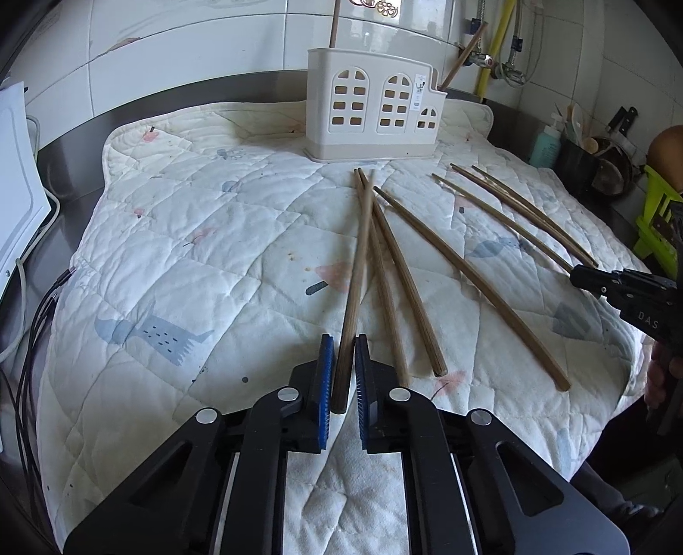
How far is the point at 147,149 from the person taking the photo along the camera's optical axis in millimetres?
280

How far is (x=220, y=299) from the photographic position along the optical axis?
0.14m

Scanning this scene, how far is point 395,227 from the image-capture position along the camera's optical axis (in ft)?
0.68

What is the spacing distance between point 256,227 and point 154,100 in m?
0.31

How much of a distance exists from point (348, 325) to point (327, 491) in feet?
0.27

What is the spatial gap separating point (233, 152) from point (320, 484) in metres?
0.38

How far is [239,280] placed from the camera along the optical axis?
0.517 feet

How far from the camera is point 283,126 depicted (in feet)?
1.17

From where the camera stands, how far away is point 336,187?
0.825 ft

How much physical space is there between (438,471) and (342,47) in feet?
1.69

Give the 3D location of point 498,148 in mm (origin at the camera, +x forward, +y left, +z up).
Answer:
(494, -370, 304)

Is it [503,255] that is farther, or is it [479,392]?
[503,255]

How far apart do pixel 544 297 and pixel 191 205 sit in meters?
0.32

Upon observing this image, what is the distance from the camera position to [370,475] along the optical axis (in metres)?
0.09

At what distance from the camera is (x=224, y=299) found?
0.15m

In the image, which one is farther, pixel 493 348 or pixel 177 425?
pixel 493 348

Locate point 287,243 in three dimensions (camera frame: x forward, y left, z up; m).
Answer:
(0.185, 0.038, 0.024)

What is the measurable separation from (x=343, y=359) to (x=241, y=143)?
35.6 cm

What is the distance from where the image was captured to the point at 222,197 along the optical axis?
22.8cm

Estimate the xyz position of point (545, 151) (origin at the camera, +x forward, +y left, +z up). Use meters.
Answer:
(0.440, -0.488, 0.300)

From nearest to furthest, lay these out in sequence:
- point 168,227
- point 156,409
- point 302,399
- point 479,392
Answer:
1. point 302,399
2. point 156,409
3. point 479,392
4. point 168,227

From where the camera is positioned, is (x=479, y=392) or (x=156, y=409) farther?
(x=479, y=392)

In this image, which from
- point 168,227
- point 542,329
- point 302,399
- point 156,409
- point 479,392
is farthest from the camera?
point 168,227
